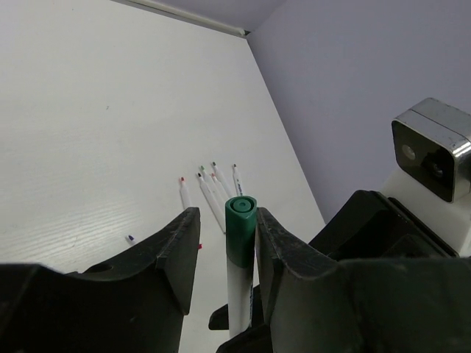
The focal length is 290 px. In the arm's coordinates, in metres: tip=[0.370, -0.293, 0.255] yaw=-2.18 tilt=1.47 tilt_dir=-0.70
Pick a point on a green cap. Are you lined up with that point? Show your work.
Green cap: pixel (241, 207)
Spot straight below the gripper: (75, 281)
Gap right in the picture ≈ -0.019 m (measured parallel to the ground, though from here the point appears right of the landing spot)
Gap up in the picture ≈ -0.015 m (measured parallel to the ground, though from here the point appears above the landing spot)
Picture right, in the arm's axes = (cos(yaw), sin(yaw)) = (cos(-2.18), sin(-2.18)) = (-0.572, -0.820)
Picture up, in the arm's axes = (-sin(yaw), cos(yaw)) = (0.820, -0.572)
Move = gap right × picture right + gap up × picture up = -0.019 × (-0.572, -0.820) + (-0.015) × (0.820, -0.572) = (-0.001, 0.024) m
Goal = tip + move = (0.370, -0.293) + (-0.001, 0.024) = (0.369, -0.269) m
Length of the move = √((-0.001)² + 0.024²) = 0.024 m
Lined up (within 0.02 m)? 0.024 ≥ 0.02, so no
